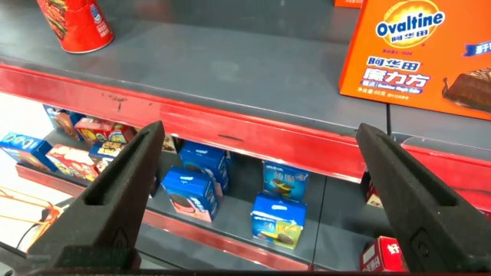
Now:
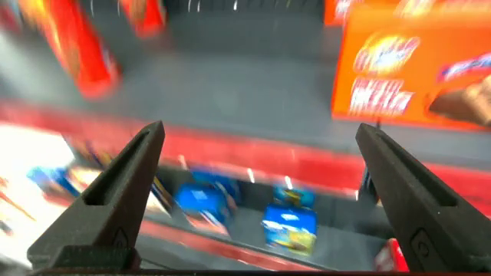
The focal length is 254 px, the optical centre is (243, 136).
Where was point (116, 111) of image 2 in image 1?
[104, 76]
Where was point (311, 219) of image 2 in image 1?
[300, 211]
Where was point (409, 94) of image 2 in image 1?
[426, 77]
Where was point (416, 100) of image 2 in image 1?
[433, 84]
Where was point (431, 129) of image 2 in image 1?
[443, 118]
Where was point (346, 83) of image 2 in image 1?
[359, 60]
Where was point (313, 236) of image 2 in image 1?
[301, 229]
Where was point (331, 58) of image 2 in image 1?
[340, 41]
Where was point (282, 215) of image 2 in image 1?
[272, 206]
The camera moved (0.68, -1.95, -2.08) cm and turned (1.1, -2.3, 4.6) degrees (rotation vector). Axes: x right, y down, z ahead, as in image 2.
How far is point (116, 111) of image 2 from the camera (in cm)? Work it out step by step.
Same point in image 1: (104, 76)
Lens distortion: small
With the camera's turn undone = (104, 76) rotated by (-1.1, 2.3, -4.6) degrees = (113, 93)
Disparity in y = 93 - 111 = -18 px
Pixels from centre = 93 - 136 = -43 px
Depth = (focal length * move down - pixels from centre * move ahead) / disparity = (254 * (-1.95) - (-43) * (-2.08)) / (-18) = (-495.3 - 89.44) / (-18) = -584.74 / (-18) = 32.5 cm
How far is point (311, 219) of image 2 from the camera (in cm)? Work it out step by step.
Same point in image 1: (300, 211)
Lens distortion: small
With the camera's turn undone = (300, 211) rotated by (-1.1, 2.3, -4.6) degrees = (317, 212)
Disparity in y = 212 - 219 = -7 px, too small to triangulate
Depth ~ 47.8 cm
